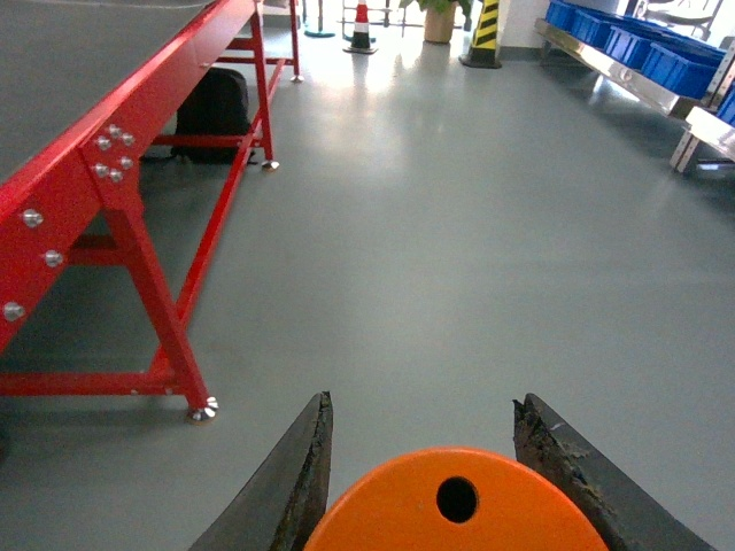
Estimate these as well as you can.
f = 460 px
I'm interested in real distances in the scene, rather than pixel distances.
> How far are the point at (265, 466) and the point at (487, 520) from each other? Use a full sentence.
The real-world distance between the point at (265, 466) and the point at (487, 520) is approximately 37 mm.
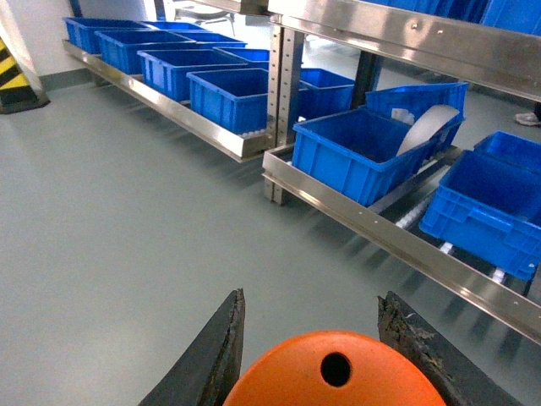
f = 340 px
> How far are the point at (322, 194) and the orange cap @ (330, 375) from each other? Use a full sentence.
The real-world distance between the point at (322, 194) and the orange cap @ (330, 375) is approximately 1122 mm.
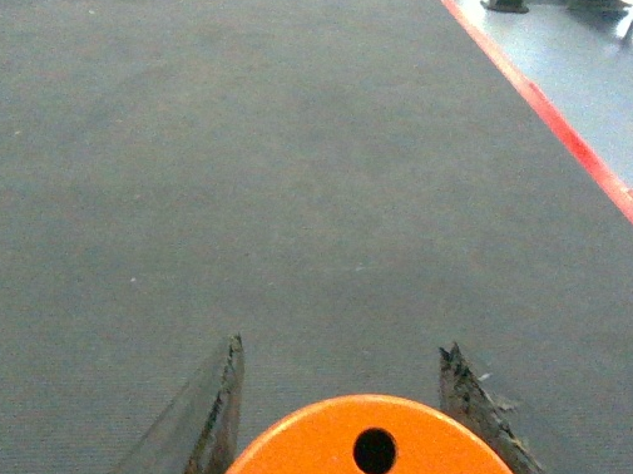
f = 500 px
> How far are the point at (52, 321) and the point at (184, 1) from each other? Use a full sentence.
The real-world distance between the point at (52, 321) and the point at (184, 1) is approximately 751 mm.
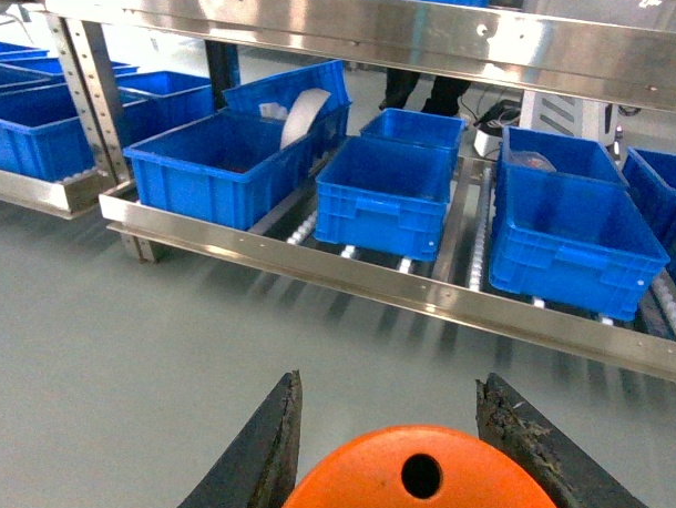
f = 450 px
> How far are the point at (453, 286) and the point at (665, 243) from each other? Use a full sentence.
The real-world distance between the point at (453, 286) and the point at (665, 243) is approximately 710 mm.
